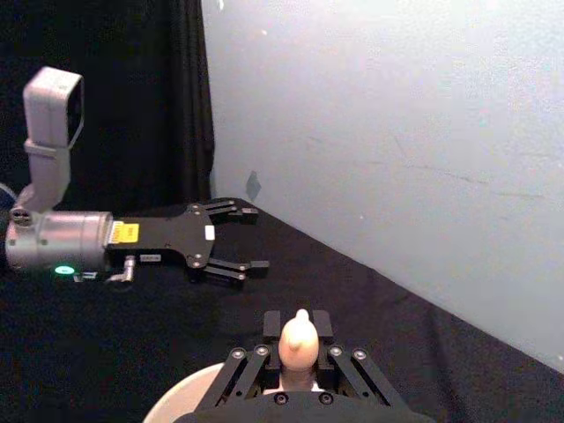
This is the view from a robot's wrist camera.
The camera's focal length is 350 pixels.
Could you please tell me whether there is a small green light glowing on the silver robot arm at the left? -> Yes, a small green light is glowing on the silver robot arm.
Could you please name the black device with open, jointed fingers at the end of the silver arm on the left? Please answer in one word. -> Gripper
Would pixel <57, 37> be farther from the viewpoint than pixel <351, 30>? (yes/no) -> yes
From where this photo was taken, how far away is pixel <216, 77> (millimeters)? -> around 876mm
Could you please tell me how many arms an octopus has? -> Eight arms
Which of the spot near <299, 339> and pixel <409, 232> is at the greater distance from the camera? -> pixel <409, 232>
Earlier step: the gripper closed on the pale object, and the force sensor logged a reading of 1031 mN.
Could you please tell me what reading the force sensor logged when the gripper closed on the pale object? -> The force sensor logged a reading of 1031 mN.
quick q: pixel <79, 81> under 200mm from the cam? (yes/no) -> no
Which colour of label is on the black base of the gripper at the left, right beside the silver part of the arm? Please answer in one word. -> Yellow
